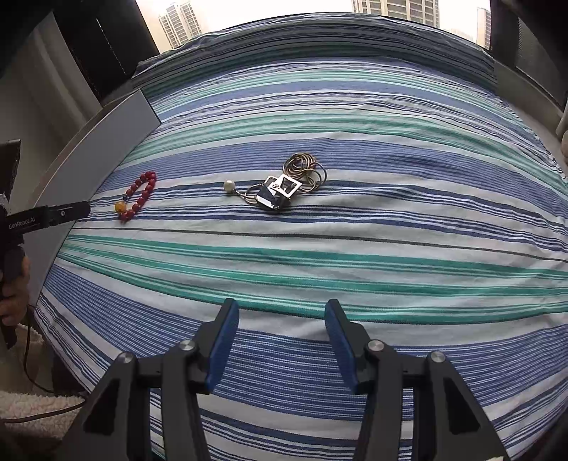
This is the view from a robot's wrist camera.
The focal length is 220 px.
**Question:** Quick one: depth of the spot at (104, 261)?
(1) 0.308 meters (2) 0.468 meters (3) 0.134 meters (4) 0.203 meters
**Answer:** 4

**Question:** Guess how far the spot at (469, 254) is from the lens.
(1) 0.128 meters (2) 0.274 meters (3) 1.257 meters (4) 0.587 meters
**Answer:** 1

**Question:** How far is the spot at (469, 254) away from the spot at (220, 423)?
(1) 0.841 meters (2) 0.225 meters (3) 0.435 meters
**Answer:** 2

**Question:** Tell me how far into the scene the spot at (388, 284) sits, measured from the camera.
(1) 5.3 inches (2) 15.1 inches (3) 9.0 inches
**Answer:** 1

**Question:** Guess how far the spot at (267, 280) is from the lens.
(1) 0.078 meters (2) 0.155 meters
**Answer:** 2

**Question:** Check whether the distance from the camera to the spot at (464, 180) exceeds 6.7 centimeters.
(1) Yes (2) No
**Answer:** 1

